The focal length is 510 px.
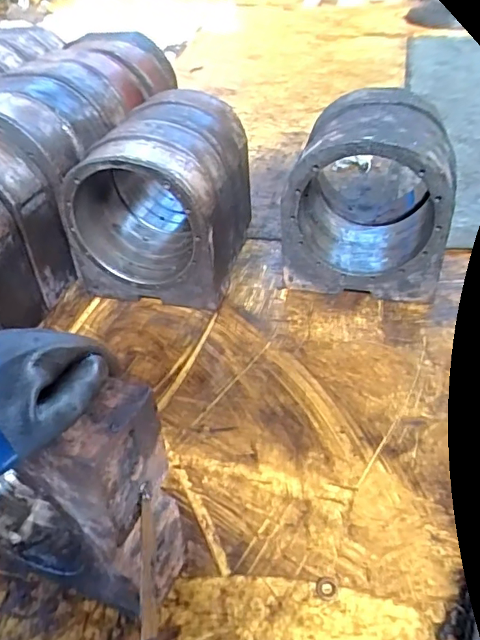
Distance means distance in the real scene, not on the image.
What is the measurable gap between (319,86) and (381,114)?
1.195 metres

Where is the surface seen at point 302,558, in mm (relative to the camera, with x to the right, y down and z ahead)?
(64, 247, 524)

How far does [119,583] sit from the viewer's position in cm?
43.6

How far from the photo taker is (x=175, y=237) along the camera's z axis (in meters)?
0.944

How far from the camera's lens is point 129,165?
0.714 m

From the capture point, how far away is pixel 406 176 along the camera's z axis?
118.5cm

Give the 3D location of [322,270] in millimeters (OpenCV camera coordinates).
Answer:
(138, -83, 838)

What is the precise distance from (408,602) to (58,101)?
0.892 meters

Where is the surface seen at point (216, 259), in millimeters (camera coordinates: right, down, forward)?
(-38, -101, 841)

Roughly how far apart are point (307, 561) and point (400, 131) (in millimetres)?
585

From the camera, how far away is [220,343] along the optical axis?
79.0 cm

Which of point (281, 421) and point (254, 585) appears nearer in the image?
point (254, 585)

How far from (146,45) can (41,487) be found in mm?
1101

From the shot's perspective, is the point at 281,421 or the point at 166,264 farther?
the point at 166,264

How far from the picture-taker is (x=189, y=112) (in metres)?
0.859

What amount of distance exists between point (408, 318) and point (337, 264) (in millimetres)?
143

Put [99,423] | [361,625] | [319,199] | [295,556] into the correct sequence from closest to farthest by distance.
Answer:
[99,423] < [361,625] < [295,556] < [319,199]

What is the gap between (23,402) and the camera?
330mm

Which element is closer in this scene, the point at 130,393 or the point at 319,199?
the point at 130,393

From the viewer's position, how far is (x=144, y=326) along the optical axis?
0.839 metres

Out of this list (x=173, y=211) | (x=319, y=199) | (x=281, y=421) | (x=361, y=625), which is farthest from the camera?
(x=173, y=211)

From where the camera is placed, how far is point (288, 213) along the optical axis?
2.604 feet

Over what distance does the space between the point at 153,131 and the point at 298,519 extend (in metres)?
0.603
